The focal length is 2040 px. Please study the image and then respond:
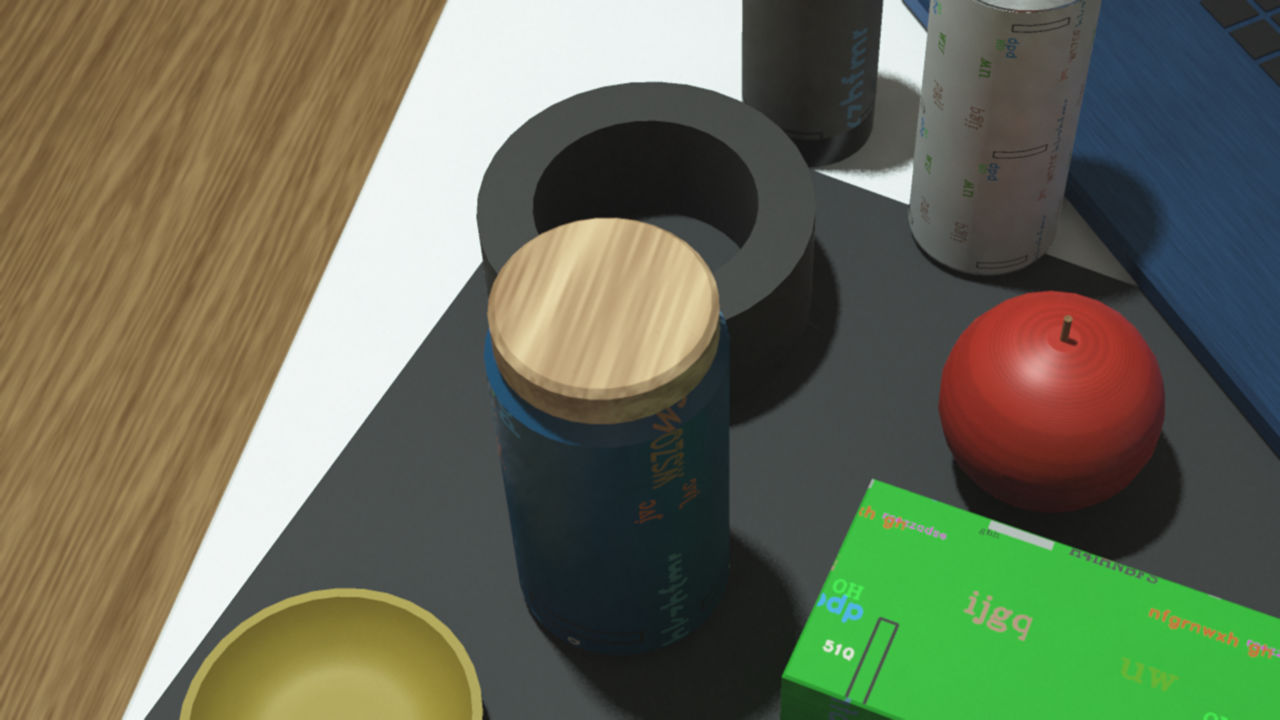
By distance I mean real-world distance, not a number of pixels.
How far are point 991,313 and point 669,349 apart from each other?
151mm

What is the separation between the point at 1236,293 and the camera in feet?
2.29

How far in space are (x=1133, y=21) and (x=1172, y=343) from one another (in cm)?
14.7

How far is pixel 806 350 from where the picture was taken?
2.317ft

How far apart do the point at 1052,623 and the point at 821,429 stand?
0.16 metres

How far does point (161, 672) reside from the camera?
640 millimetres

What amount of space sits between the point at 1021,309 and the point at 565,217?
17.5 centimetres

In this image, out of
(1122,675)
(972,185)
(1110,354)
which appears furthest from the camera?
(972,185)

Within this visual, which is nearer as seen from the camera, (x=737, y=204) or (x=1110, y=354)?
(x=1110, y=354)

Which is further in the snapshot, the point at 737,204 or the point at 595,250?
the point at 737,204

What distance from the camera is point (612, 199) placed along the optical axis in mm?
738

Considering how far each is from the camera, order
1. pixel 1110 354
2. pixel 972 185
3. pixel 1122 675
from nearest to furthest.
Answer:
pixel 1122 675, pixel 1110 354, pixel 972 185

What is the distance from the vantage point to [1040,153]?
67.1 cm

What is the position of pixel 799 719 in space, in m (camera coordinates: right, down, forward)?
(0.043, 0.097, 0.554)

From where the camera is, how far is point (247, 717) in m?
0.62

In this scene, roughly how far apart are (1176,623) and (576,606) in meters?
0.17

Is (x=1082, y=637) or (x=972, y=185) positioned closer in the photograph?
(x=1082, y=637)

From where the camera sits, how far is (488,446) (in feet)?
2.25

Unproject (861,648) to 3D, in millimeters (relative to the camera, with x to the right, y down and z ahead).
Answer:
(59, 77, 543)

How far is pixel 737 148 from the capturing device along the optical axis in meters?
0.70

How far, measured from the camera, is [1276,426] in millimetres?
667

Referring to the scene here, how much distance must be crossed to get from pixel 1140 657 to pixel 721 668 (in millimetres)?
143

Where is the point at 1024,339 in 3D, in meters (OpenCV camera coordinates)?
(0.118, -0.006, 0.626)
